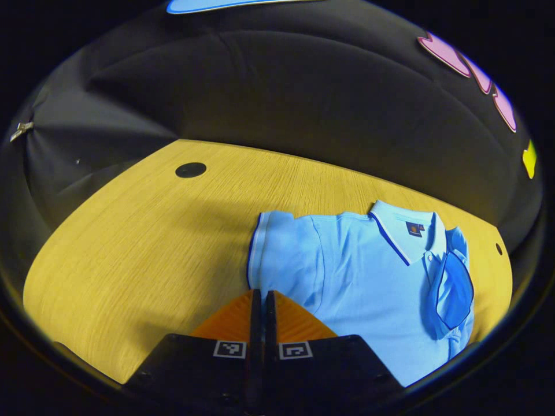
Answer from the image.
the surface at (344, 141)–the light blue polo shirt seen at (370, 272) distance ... 23.7 centimeters
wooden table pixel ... (128, 248)
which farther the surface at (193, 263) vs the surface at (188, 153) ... The surface at (188, 153)
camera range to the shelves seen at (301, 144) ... Not visible
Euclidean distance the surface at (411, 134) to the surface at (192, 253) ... 36.8 centimeters
